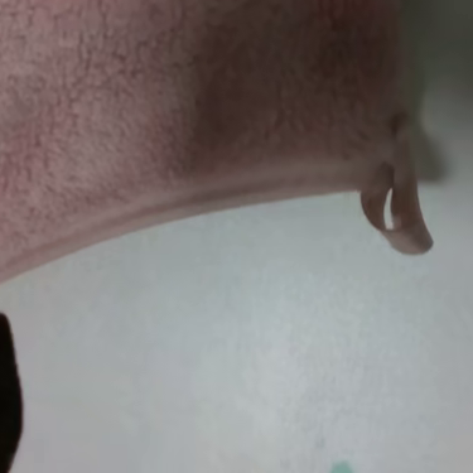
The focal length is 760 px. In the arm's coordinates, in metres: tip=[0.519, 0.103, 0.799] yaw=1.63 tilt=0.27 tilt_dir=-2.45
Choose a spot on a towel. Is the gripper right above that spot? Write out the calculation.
Towel: pixel (120, 49)
Where the gripper would land: (338, 247)
Gap right in the image ≈ -0.050 m
Gap up in the image ≈ 0.048 m
Image right, in the arm's axes = (cos(yaw), sin(yaw)) = (cos(1.63), sin(1.63)) = (-0.059, 0.998)
Image up, in the arm's axes = (-sin(yaw), cos(yaw)) = (-0.998, -0.059)
Move = gap right * image right + gap up * image up = -0.050 * (-0.059, 0.998) + 0.048 * (-0.998, -0.059) = (-0.045, -0.053) m
Target = tip + move = (0.519, 0.103) + (-0.045, -0.053) = (0.474, 0.050) m
Length of the move = sqrt((-0.045)^2 + (-0.053)^2) = 0.070 m
Lined up (within 0.02 m)? 0.070 >= 0.02, so no
